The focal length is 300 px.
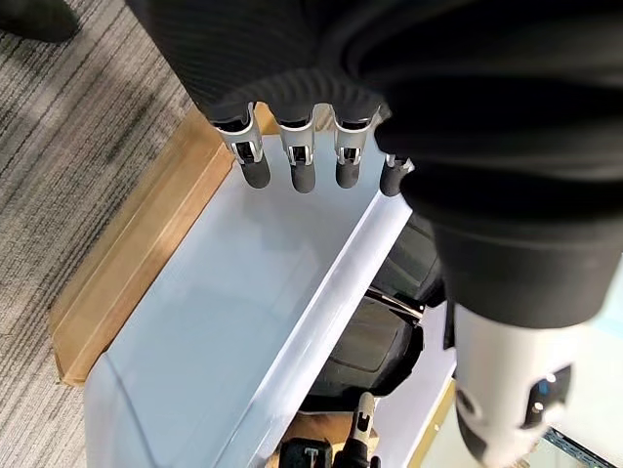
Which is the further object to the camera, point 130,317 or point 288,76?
point 130,317

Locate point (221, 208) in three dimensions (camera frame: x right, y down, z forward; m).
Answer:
(-0.113, -0.031, 0.390)

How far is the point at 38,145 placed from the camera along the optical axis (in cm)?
44.9

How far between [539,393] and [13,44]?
0.63 m

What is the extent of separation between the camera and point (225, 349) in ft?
0.79

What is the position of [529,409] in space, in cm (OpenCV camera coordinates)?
(5.2, 4.2, 7.0)

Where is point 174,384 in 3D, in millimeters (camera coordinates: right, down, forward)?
(-116, 128, 257)

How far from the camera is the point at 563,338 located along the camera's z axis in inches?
2.29

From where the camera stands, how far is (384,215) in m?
0.23

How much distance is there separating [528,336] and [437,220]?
29 millimetres

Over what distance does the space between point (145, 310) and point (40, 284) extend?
24.1cm

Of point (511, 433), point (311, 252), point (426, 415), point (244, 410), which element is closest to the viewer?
point (511, 433)

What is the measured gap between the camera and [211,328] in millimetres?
265

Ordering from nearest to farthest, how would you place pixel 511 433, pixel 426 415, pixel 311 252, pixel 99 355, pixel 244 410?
pixel 511 433 → pixel 244 410 → pixel 311 252 → pixel 99 355 → pixel 426 415

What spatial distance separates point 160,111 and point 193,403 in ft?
1.51

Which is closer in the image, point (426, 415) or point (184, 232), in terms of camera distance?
point (184, 232)

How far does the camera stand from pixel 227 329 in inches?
9.91

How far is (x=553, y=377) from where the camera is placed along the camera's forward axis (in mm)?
64

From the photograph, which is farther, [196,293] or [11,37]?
[11,37]

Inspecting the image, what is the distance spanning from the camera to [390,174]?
164 millimetres

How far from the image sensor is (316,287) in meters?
0.21

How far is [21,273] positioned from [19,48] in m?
0.31

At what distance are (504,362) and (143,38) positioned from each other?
606 mm
